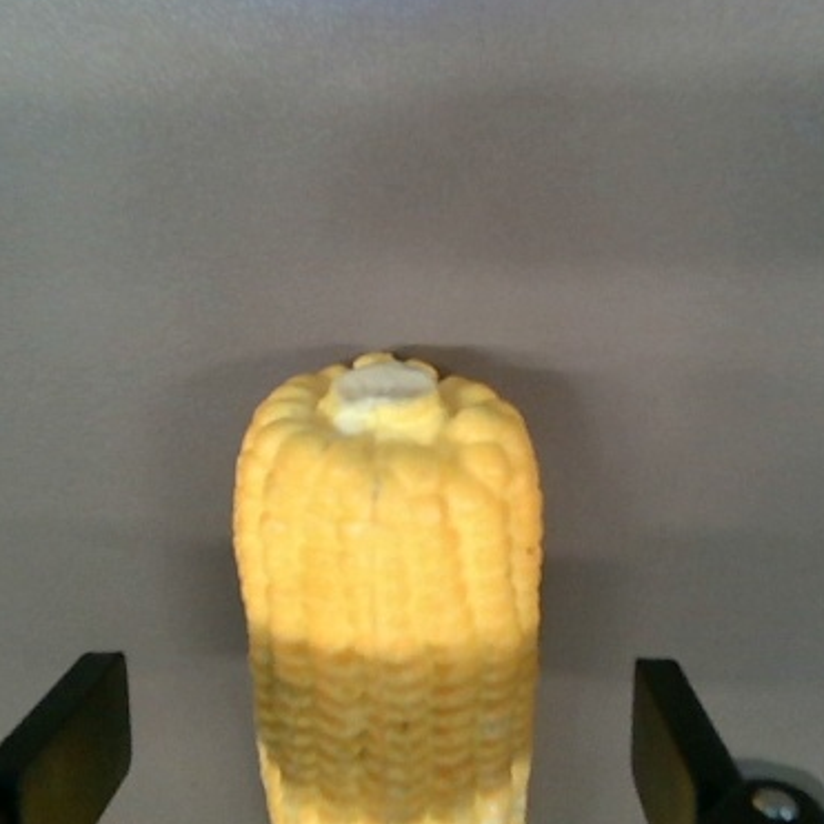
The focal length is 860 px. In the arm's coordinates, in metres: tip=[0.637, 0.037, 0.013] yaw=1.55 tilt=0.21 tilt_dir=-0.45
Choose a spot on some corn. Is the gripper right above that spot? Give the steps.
Corn: pixel (387, 516)
Spot straight below the gripper: (389, 678)
Offset right in the picture ≈ 0.006 m
Offset up in the picture ≈ 0.050 m
Picture right, in the arm's axes = (cos(yaw), sin(yaw)) = (cos(1.55), sin(1.55)) = (0.021, 1.000)
Picture up, in the arm's axes = (-sin(yaw), cos(yaw)) = (-1.000, 0.021)
Move = offset right * picture right + offset up * picture up = 0.006 * (0.021, 1.000) + 0.050 * (-1.000, 0.021) = (-0.050, 0.007) m
Target = tip + move = (0.637, 0.037) + (-0.050, 0.007) = (0.587, 0.044) m
Length of the move = sqrt((-0.050)^2 + 0.007^2) = 0.050 m
Lined up (within 0.02 m)? 0.050 >= 0.02, so no
